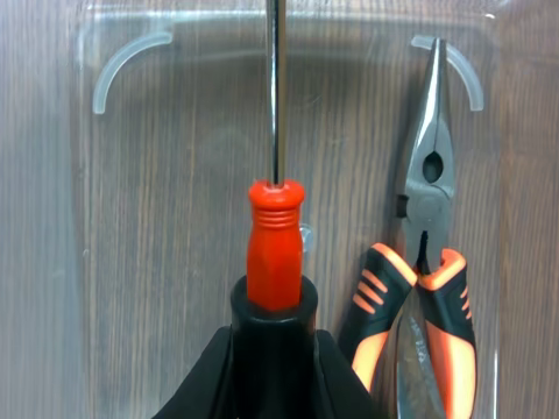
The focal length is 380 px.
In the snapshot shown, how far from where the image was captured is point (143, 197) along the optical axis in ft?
0.443

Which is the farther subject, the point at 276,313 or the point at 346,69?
the point at 346,69

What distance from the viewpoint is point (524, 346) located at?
0.160 m

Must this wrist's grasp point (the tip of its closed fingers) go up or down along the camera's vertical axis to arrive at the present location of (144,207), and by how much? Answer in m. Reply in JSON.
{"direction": "up", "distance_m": 0.035}

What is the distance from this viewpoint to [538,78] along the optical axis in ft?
0.498

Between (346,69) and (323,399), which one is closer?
(323,399)

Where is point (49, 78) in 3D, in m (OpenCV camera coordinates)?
(-0.079, -0.045, 0.128)

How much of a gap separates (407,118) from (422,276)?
0.060m

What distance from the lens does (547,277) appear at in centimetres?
15.9

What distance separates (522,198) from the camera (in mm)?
155

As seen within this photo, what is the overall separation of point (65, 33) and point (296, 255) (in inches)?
4.61

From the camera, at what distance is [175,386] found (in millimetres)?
141

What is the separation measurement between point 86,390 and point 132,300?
0.038 m

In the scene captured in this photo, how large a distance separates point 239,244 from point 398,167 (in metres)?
0.067

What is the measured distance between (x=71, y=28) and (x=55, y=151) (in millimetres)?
43

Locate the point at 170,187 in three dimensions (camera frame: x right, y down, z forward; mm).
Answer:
(-39, -8, 136)

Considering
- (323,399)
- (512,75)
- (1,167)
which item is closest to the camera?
(323,399)

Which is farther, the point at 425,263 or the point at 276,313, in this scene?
the point at 425,263

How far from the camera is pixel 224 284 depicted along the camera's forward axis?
0.462 feet

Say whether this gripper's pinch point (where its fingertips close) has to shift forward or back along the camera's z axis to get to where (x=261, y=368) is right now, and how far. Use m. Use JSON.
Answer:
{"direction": "back", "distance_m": 0.022}

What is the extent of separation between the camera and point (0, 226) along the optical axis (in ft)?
0.425

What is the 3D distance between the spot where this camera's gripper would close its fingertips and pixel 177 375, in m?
0.065

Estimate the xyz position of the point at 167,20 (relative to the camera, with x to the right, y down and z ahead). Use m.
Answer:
(-0.040, -0.067, 0.131)

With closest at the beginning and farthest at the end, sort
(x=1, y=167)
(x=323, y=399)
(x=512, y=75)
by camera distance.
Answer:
(x=323, y=399) < (x=1, y=167) < (x=512, y=75)

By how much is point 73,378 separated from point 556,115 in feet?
0.701

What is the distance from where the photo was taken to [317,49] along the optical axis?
0.139 m

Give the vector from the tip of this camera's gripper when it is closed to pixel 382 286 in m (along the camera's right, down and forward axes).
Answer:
(0.037, -0.008, 0.036)
